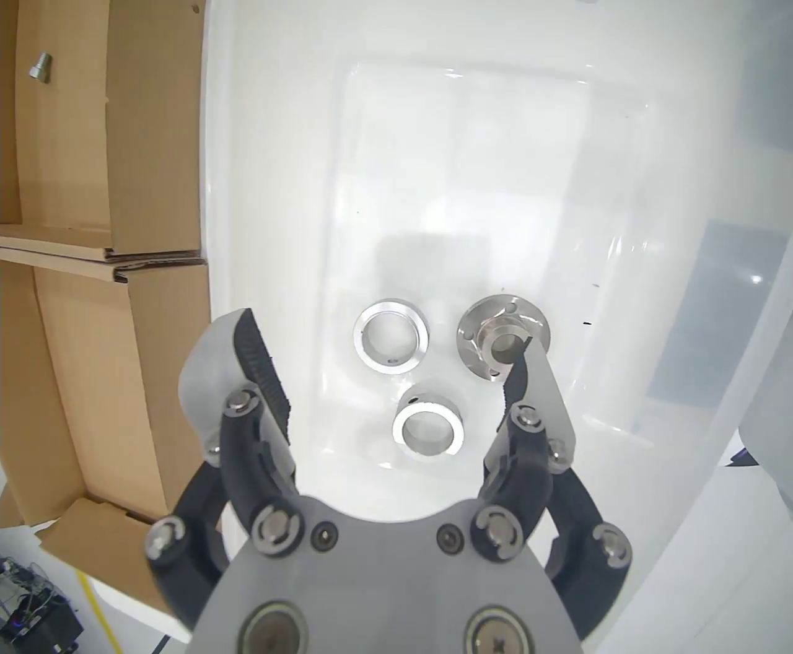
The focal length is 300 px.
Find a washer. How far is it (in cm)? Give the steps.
Pixel: (398, 361)
Opposite edges: (353, 336), (429, 336)
Size in the image = 429 − 353 = 76 px
Actual size ≈ 5.0 cm
Depth = focal length × actual size / size in the image = 300 × 5.0 / 76 = 19.7 cm
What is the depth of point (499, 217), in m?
0.175
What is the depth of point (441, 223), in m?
0.181
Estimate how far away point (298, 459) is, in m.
0.248
